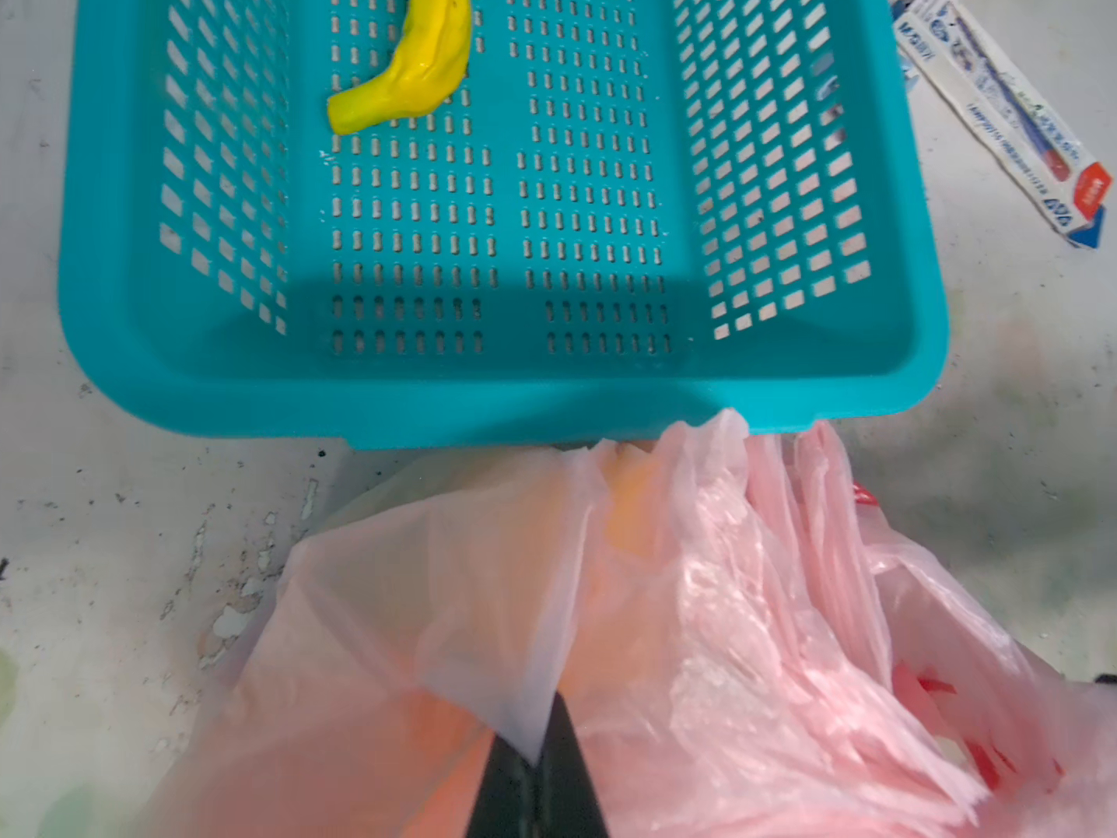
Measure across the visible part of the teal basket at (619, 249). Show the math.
Physical span ≈ 26.4 cm
Edges: (67, 176), (919, 176)
Span in pixels = 919 − 67 = 852 px
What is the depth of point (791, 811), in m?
0.099
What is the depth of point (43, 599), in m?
0.197
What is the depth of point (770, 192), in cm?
23.7
